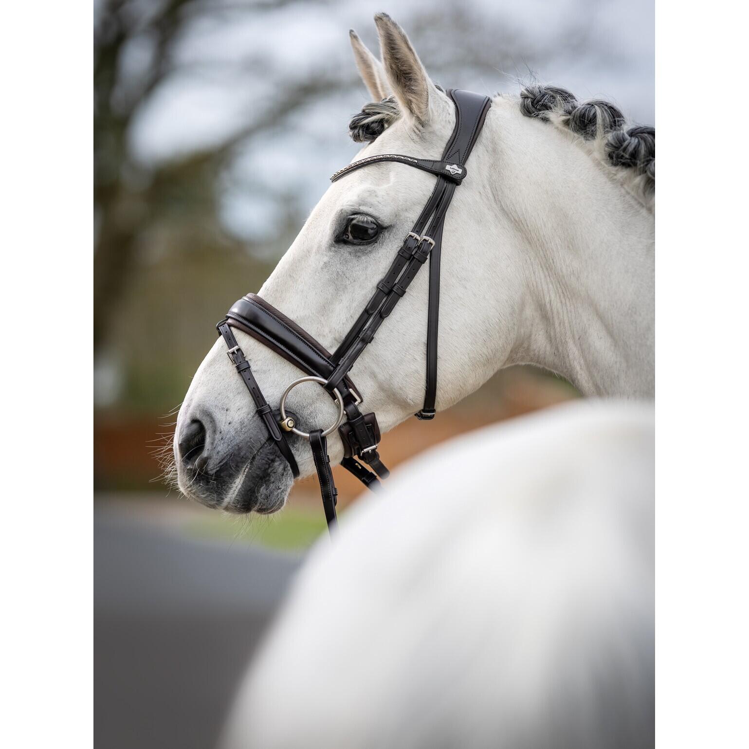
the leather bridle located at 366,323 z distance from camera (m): 1.25
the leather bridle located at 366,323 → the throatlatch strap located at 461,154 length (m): 0.25
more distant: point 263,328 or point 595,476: point 263,328
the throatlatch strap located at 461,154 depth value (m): 1.28
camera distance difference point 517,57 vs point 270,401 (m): 0.24
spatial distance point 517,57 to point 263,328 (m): 0.58
